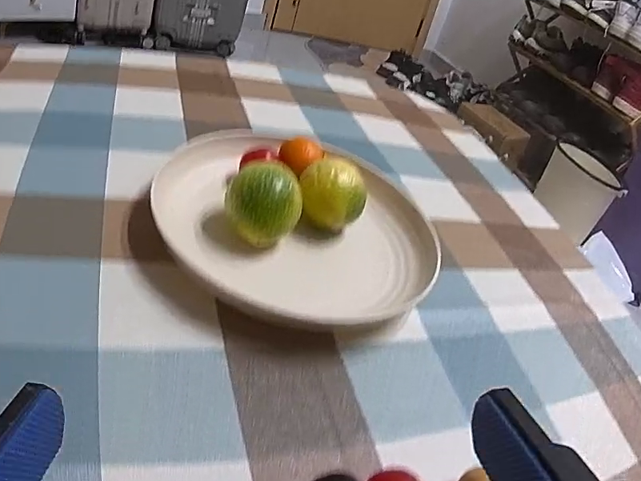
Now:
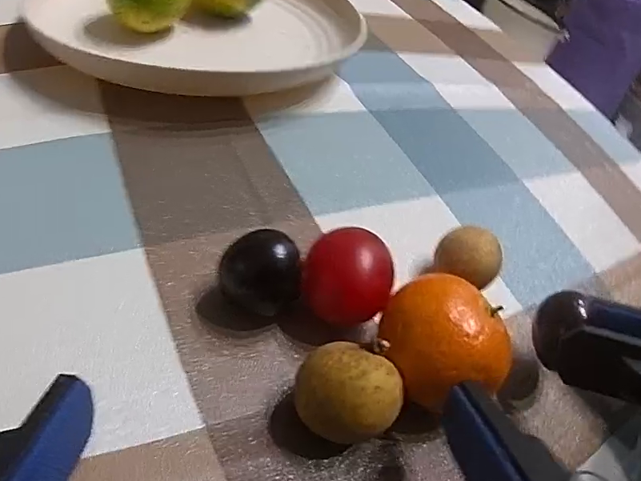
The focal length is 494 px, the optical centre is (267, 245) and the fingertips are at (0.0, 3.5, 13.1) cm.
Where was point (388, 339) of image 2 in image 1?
out of view
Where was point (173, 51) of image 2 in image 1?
[277, 268]
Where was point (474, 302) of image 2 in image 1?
out of view
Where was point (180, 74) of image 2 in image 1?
[285, 314]
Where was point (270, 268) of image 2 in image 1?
out of view
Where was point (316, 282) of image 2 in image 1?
out of view
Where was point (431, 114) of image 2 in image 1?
[482, 342]
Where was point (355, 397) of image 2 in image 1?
out of view
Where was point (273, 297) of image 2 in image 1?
out of view
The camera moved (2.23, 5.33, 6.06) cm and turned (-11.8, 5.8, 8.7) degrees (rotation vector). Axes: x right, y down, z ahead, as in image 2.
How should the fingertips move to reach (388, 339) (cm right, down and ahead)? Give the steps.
Same point in image 1: out of view, so can't triangulate
Depth: about 12.7 cm
Right of the camera = (x - centre x) * depth / focal length = (388 - 267) * 12.7 / 494 = 3.1 cm
Down from the camera = (y - centre y) * depth / focal length = (339 - 245) * 12.7 / 494 = 2.4 cm
From the fingertips = (right, down, depth) - fingertips = (3.1, 2.4, 12.7) - (0.0, 3.5, 13.1) = (3.1, -1.1, -0.4) cm
Between the fingers? maybe
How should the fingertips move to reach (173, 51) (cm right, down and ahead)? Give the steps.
Same point in image 1: (277, 268)
Lens distortion: too large to triangulate
Depth: about 24.3 cm
Right of the camera: about -5.0 cm
Down from the camera: about -10.2 cm
From the fingertips = (right, down, depth) - fingertips = (-5.0, -10.2, 24.3) - (0.0, 3.5, 13.1) = (-5.0, -13.7, 11.2) cm
Between the fingers? no
